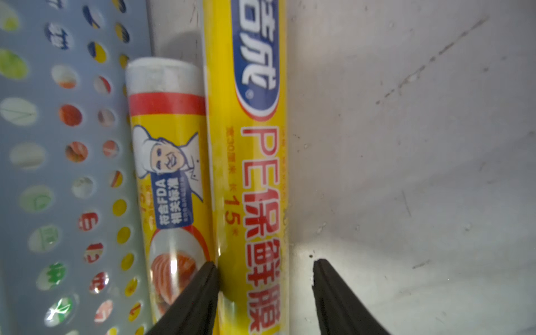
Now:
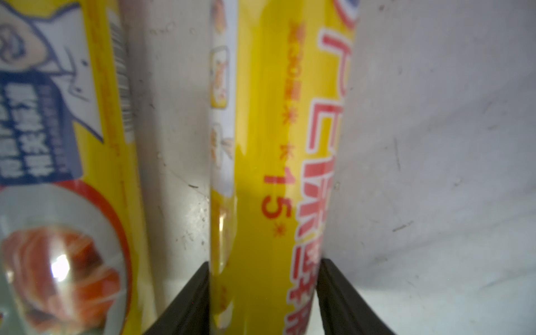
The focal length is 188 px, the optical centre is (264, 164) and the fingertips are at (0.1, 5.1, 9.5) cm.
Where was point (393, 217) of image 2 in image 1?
[411, 255]
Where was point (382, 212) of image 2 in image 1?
[401, 251]
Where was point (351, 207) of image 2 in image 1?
[372, 245]
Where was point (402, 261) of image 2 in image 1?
[426, 296]
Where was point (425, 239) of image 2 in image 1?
[444, 276]
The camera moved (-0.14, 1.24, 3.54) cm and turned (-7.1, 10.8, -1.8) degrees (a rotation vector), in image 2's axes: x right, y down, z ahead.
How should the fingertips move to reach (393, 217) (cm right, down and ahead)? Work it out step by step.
In image 1: (411, 255)
Lens distortion: small
Corrected for the turn = (411, 255) rotated by (7.1, -10.8, 1.8) degrees = (354, 223)
Disparity in x = 354 − 393 = -39 px
Pixels from centre = 354 − 264 = 90 px
Depth = (focal length × move right − pixels from centre × move ahead) / disparity = (188 × (-0.14) − 90 × 3.54) / (-39) = (-26.32 − 318.6) / (-39) = -344.92 / (-39) = 8.8 cm
Right of the camera ≈ 6.1 cm
Down from the camera ≈ 2.3 cm
From the fingertips = (right, down, depth) − fingertips = (6.1, 2.3, 8.8) − (0.1, 5.1, 9.5) = (6.0, -2.8, -0.7) cm
Would the fingertips close on that exact spot? no
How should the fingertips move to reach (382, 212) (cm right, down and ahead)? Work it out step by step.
In image 1: (401, 251)
Lens distortion: small
Corrected for the turn = (401, 251) rotated by (7.1, -10.8, 1.8) degrees = (346, 220)
Disparity in x = 346 − 382 = -36 px
Pixels from centre = 346 − 264 = 82 px
Depth = (focal length × move right − pixels from centre × move ahead) / disparity = (188 × (-0.14) − 82 × 3.54) / (-36) = (-26.32 − 290.28) / (-36) = -316.6 / (-36) = 8.8 cm
Right of the camera = (x − centre x) × depth / focal length = (382 − 264) × 8.8 / 188 = 5.5 cm
Down from the camera = (y − centre y) × depth / focal length = (212 − 164) × 8.8 / 188 = 2.2 cm
From the fingertips = (right, down, depth) − fingertips = (5.5, 2.2, 8.8) − (0.1, 5.1, 9.5) = (5.4, -2.9, -0.7) cm
Would the fingertips close on that exact spot? no
